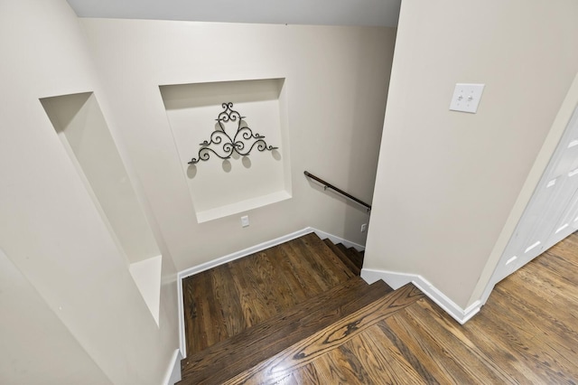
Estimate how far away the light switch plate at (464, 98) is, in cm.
99.8
